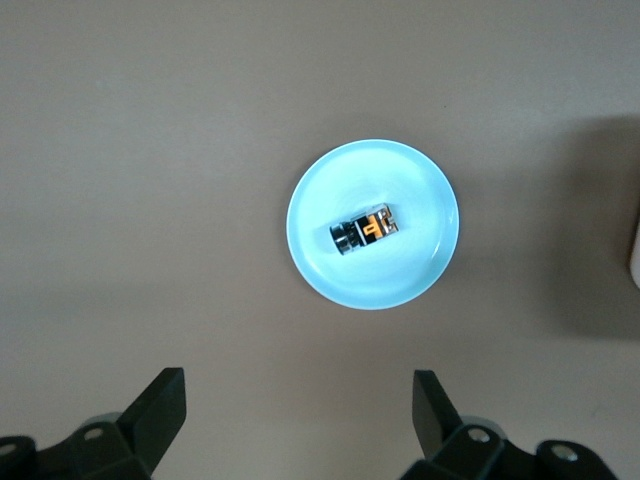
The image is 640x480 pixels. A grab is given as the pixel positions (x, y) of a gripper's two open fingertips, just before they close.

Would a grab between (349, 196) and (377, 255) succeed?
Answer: Yes

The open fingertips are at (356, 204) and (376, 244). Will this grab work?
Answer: Yes

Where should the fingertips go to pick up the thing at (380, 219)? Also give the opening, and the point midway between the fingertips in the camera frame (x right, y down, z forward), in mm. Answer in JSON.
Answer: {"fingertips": [[352, 206], [371, 248]], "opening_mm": 51, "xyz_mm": [43, -19, 429]}

